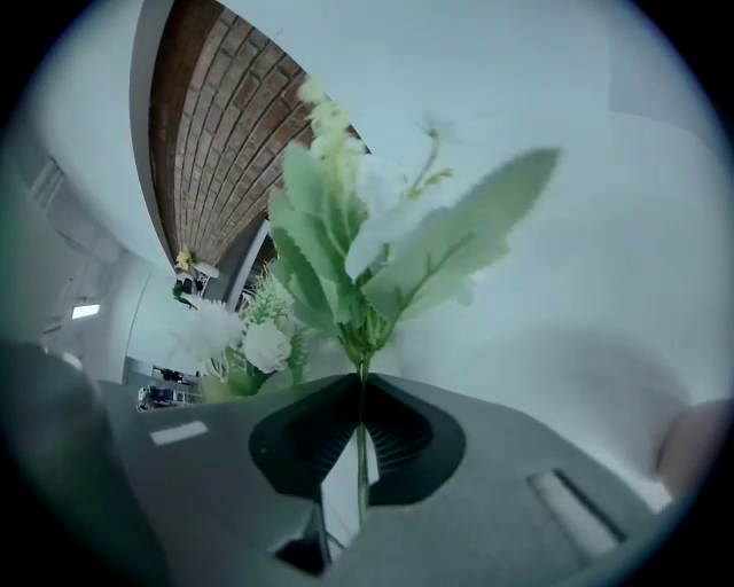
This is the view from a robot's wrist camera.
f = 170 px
### Ranking the point at [223, 295] and the point at [263, 172] by distance from the camera, which comes out farther? Reply in plain English.
Comparing the point at [263, 172] and the point at [223, 295], the more distant object is the point at [223, 295].

### What's the camera's distance to the point at [229, 162]? A rough figure will do. Reply in plain English.
The point at [229, 162] lies at roughly 49cm from the camera.

### the depth at the point at [239, 175]? A rough figure will do. Reply in plain English.
The photo places the point at [239, 175] at a depth of 56cm.

### is the point at [255, 194] closer than 30cm to the camera
No

### Work out how far the point at [229, 162] is from the point at [223, 295]. A rough figure will do. Reply in plain English.
The distance separating the point at [229, 162] and the point at [223, 295] is roughly 58cm.

